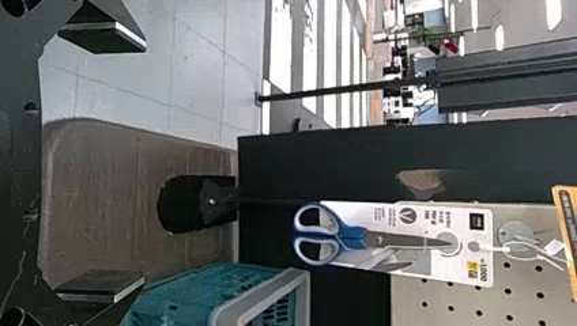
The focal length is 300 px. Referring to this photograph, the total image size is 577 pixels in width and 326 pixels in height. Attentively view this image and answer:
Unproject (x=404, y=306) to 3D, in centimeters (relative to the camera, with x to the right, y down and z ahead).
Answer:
(14.8, 18.5, 37.4)

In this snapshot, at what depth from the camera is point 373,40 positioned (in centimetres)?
455.8

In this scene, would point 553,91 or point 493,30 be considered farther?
point 493,30

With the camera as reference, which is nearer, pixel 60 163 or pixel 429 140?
pixel 60 163

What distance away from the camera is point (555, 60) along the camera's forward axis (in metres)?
1.238

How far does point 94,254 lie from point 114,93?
3.497 ft

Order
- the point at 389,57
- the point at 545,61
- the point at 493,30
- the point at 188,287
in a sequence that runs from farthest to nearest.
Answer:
the point at 389,57
the point at 493,30
the point at 545,61
the point at 188,287

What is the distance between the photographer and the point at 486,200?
0.372m

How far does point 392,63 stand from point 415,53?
0.340 metres

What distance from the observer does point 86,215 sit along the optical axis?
29.1 centimetres

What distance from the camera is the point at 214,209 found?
1.512ft

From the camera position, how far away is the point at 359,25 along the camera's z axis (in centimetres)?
469.0

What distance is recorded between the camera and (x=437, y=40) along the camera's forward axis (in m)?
4.136

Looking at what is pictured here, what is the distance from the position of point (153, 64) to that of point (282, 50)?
4.464 ft

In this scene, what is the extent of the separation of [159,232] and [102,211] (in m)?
0.084

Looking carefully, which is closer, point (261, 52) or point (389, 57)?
point (261, 52)

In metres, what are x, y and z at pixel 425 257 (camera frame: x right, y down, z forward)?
(0.139, 0.098, 0.299)

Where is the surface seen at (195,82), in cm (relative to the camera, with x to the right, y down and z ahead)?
(-50.0, -42.8, 157.2)

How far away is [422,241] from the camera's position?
0.984 feet

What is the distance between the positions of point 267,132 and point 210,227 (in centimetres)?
183.6

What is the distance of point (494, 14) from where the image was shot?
144.10 inches

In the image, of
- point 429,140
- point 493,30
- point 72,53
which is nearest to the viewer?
point 429,140

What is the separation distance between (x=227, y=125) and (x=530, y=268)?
1.667 meters
